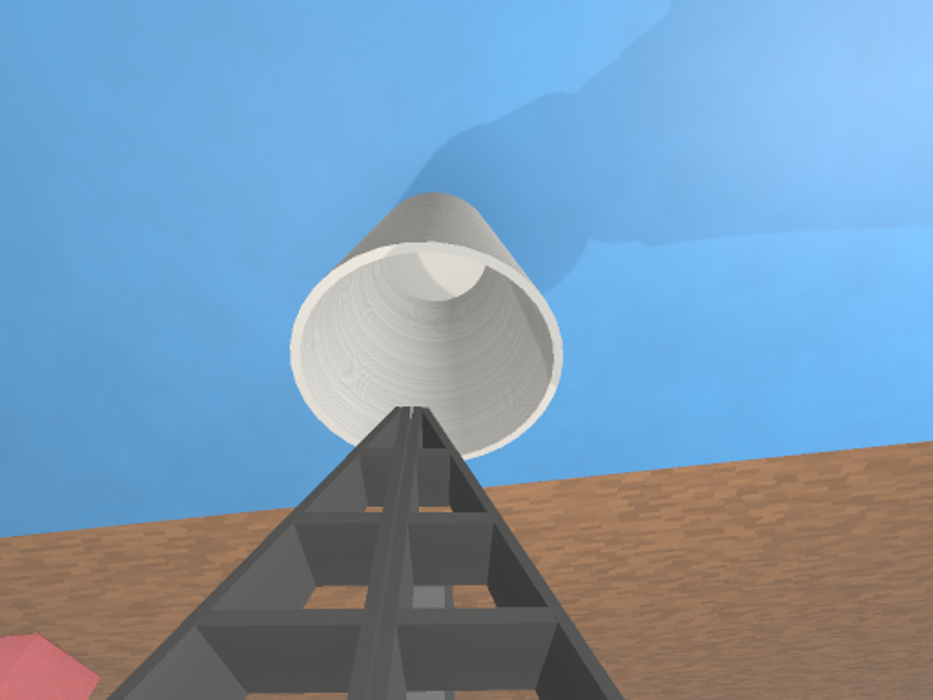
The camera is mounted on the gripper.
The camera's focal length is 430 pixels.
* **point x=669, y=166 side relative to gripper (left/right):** right
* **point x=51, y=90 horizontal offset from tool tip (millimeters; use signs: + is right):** -161
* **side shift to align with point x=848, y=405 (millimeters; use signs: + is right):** 289
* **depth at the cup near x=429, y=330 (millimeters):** 221
